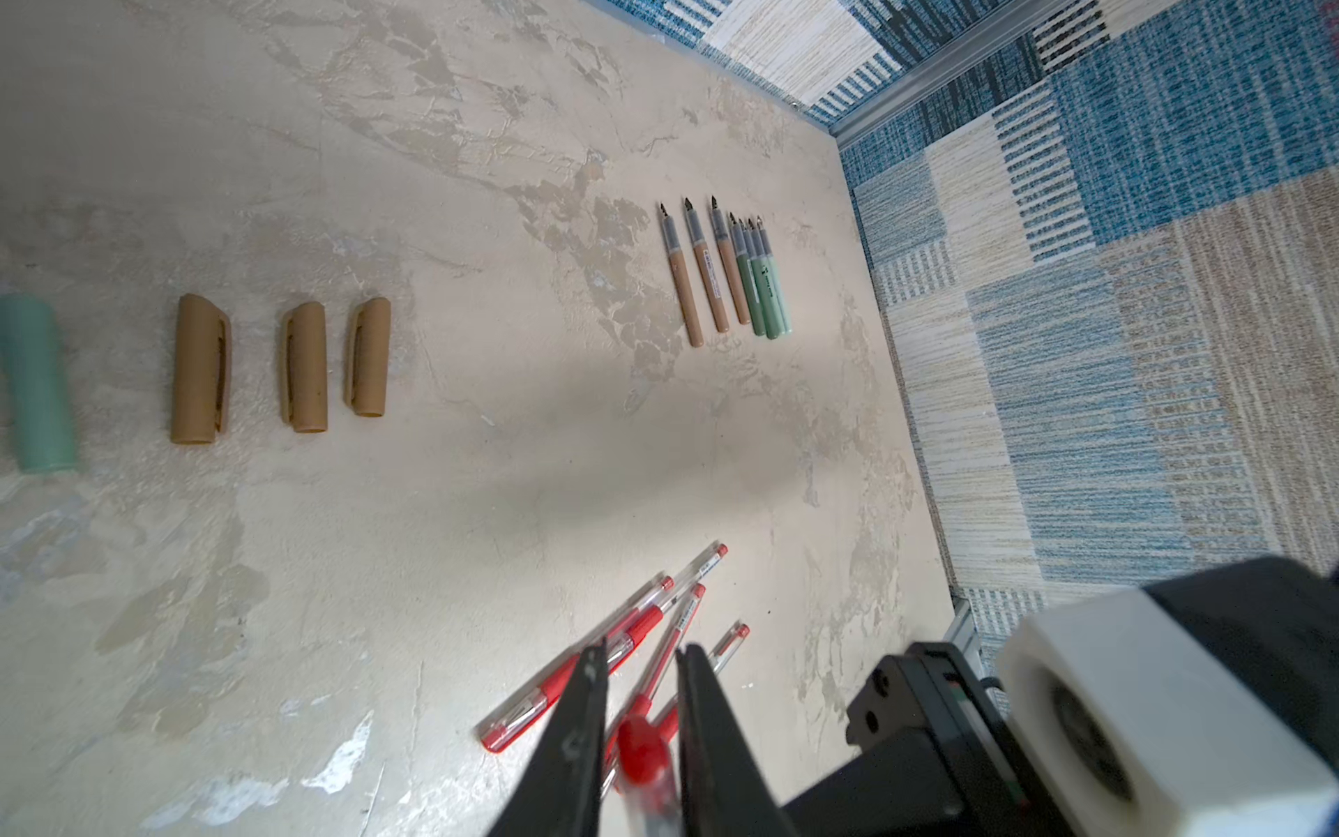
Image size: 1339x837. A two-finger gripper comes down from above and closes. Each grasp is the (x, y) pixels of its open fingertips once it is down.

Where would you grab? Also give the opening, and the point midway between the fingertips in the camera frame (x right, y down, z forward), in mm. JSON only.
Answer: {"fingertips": [[202, 279], [204, 472]], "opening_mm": 79, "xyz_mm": [-187, -12, 199]}

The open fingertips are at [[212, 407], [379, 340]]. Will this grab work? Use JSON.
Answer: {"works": false, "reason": "blocked"}

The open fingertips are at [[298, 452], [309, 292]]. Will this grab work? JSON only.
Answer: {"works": true}

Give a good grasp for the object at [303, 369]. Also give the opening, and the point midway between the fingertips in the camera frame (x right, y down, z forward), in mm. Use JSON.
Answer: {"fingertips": [[303, 463], [306, 282]], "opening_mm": 84, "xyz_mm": [-161, -15, 223]}

